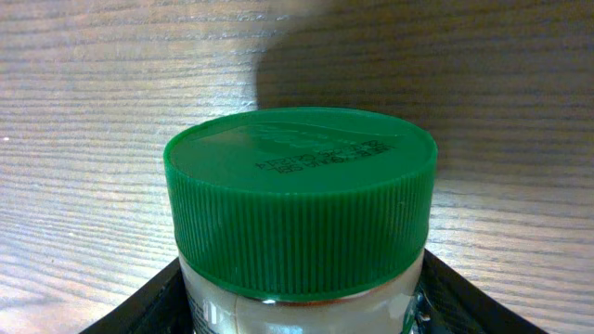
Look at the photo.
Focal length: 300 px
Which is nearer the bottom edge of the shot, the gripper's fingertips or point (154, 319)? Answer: point (154, 319)
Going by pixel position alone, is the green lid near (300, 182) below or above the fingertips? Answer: above
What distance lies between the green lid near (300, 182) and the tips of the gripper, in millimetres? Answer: around 48 millimetres
